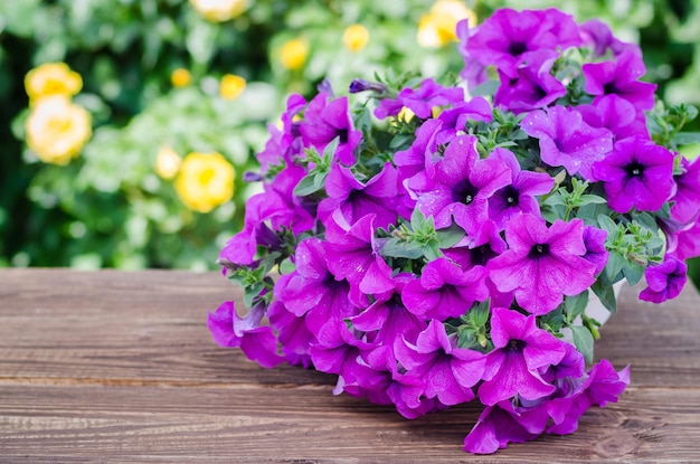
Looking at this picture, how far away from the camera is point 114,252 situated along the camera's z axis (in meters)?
2.21

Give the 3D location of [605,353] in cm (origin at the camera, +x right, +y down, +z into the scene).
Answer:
(35, 17, 114)

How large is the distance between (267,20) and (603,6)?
86 cm

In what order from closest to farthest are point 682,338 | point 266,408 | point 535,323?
point 535,323 < point 266,408 < point 682,338

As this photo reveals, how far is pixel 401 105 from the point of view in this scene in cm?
96

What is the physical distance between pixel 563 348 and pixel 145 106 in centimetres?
172

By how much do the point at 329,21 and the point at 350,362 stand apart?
142 centimetres

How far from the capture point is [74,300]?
1.31m

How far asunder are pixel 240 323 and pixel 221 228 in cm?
123

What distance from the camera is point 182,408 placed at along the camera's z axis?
3.28 feet

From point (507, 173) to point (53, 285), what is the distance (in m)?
0.84

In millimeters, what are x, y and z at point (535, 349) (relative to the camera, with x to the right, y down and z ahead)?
(185, 117, 835)

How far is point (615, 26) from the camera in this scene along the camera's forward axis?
6.57 feet

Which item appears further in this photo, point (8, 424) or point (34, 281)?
point (34, 281)

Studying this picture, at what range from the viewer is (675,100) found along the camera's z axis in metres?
2.14

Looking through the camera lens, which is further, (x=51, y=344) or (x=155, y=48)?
(x=155, y=48)

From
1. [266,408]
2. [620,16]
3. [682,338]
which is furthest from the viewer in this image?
[620,16]

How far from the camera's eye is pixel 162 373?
1.09 meters

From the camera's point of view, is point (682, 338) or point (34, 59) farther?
point (34, 59)

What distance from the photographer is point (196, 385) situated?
3.48 feet

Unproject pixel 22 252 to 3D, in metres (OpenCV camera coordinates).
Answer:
(-0.93, 0.06, 2.38)

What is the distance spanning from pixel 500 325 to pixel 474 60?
403 mm

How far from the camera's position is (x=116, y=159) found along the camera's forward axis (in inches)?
81.6
